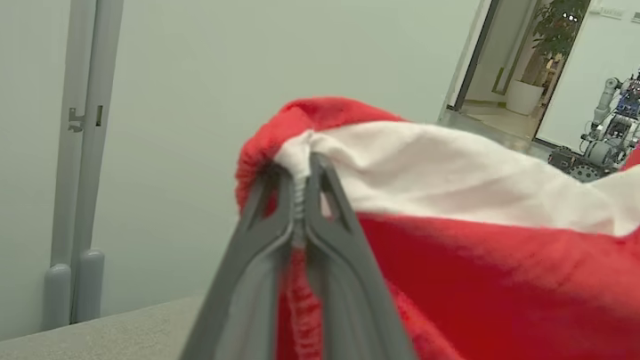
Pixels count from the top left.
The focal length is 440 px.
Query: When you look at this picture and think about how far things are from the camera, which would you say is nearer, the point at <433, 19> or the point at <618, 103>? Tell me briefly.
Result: Looks like the point at <433, 19>.
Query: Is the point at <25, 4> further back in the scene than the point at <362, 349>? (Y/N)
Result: Y
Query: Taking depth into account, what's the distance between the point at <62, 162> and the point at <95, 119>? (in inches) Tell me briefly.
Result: About 3.0 in, straight-line.
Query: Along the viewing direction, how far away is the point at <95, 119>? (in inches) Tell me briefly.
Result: About 23.5 in.
